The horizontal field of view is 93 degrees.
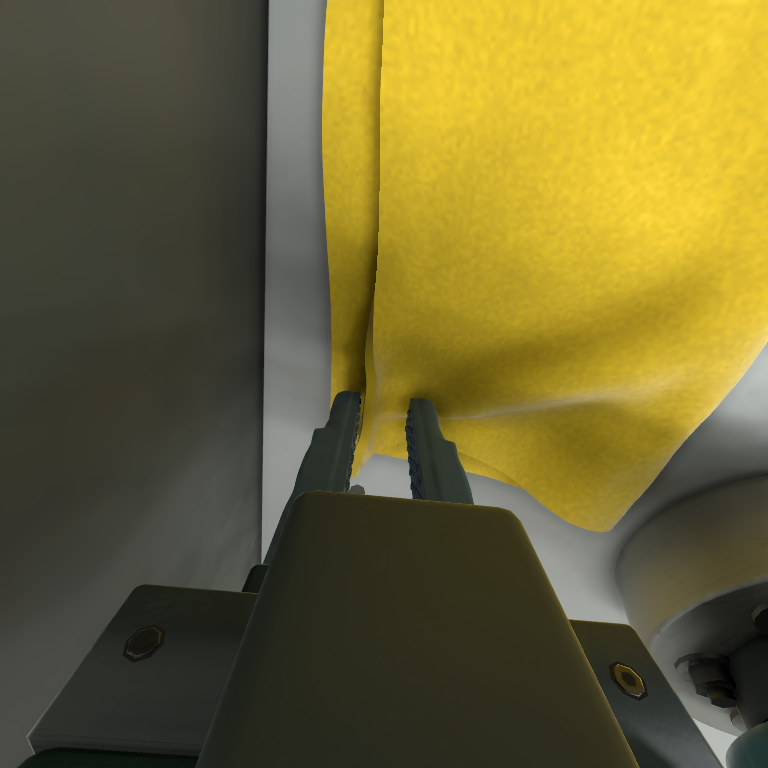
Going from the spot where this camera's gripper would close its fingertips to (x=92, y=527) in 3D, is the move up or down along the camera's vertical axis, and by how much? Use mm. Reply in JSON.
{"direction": "down", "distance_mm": 32}

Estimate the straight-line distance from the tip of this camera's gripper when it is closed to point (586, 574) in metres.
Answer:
0.168

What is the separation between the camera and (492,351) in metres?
0.152

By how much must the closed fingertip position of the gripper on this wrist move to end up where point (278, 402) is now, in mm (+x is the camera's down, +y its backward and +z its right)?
(-2, -38, -60)

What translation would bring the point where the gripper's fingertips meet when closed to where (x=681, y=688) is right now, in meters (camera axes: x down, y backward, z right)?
(0.138, -0.010, 0.147)

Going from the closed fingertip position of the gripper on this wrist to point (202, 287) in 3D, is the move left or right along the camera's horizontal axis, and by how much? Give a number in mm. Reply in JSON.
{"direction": "left", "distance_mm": 66}

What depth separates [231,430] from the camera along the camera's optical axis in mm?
186

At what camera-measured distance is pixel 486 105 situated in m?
0.114

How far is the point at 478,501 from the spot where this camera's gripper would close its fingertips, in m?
0.088

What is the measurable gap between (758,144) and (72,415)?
20.6cm

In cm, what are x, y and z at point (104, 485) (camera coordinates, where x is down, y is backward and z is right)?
(3.2, -11.3, -8.8)

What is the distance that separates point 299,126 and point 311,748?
0.552 ft

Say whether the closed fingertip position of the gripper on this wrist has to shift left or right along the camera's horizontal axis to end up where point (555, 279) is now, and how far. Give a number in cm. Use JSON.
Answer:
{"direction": "right", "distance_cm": 6.4}

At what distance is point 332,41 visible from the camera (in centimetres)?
11.8

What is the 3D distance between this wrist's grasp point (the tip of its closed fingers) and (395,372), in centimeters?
1.9

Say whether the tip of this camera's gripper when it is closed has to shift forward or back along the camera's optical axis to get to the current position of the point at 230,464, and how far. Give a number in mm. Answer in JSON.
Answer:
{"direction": "forward", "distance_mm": 27}

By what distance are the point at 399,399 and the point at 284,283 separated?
0.253ft

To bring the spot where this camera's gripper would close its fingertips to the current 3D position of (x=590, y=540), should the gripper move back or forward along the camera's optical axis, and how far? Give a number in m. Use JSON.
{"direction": "forward", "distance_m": 0.037}

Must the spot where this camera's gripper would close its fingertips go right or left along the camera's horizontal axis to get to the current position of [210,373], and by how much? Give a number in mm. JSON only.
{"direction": "left", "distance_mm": 73}

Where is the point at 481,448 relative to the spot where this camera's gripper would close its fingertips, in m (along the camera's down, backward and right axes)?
(0.019, -0.010, 0.048)
